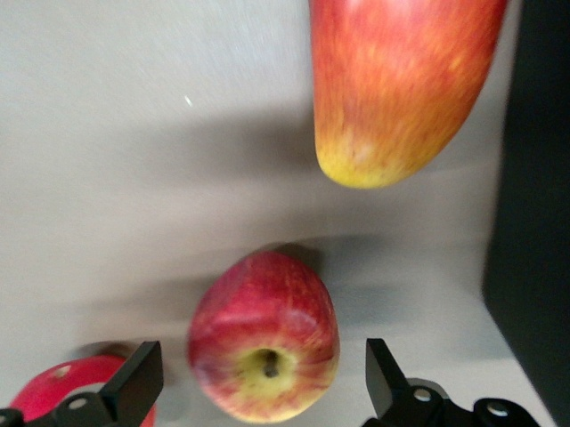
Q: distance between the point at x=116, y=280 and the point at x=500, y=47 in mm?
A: About 227 mm
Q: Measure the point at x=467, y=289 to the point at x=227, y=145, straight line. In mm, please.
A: About 154 mm
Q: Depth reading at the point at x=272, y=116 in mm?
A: About 160 mm
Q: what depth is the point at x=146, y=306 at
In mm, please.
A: About 206 mm
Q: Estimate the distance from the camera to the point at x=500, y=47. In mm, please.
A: About 147 mm
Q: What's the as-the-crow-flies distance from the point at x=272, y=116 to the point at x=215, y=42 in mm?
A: About 40 mm
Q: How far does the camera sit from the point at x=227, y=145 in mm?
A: About 166 mm
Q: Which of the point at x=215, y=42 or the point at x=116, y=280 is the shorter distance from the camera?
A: The point at x=215, y=42
